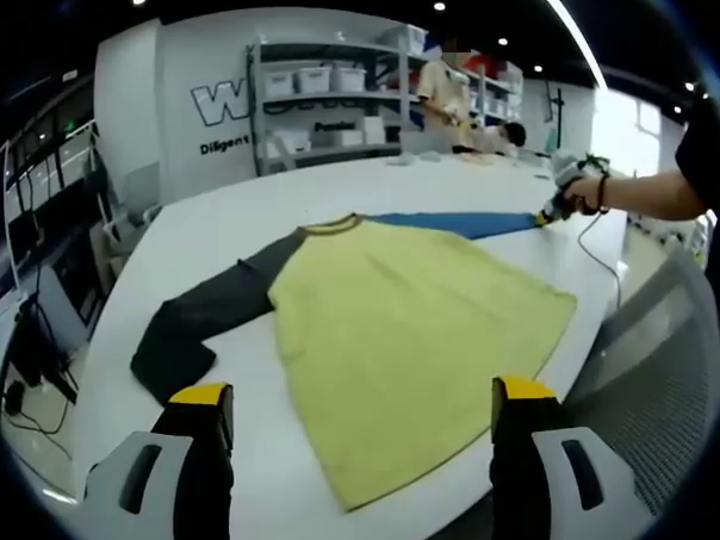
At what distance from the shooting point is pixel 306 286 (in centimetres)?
32.9

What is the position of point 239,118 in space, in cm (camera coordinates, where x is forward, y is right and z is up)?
(202.3, -123.1, 154.1)

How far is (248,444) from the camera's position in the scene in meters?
0.16

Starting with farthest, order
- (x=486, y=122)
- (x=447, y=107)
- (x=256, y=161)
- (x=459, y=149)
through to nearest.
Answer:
(x=486, y=122) → (x=256, y=161) → (x=459, y=149) → (x=447, y=107)

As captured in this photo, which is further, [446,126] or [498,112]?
[498,112]

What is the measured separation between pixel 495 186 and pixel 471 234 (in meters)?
0.49

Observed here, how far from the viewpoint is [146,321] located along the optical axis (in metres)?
0.27

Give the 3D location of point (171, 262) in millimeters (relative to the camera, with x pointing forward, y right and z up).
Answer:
(411, -385, 14)

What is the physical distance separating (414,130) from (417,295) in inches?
127.31

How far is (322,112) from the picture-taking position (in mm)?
2452

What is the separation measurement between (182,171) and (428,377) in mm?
2739

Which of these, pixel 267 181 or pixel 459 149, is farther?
pixel 459 149

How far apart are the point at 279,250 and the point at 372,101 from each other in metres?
3.10

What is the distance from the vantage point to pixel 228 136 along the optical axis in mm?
2053

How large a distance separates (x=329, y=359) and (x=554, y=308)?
0.30m

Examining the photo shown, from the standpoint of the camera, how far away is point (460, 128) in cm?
147.9

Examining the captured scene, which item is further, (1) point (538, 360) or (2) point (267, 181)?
(2) point (267, 181)

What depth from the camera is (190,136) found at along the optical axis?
1818mm

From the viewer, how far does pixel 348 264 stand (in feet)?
1.23

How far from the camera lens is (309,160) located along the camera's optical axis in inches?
98.79

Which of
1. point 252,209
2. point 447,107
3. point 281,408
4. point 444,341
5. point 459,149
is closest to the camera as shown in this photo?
point 281,408

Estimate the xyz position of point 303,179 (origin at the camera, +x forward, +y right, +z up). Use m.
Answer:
(0.895, -0.213, 0.341)

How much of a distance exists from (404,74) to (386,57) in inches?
18.77
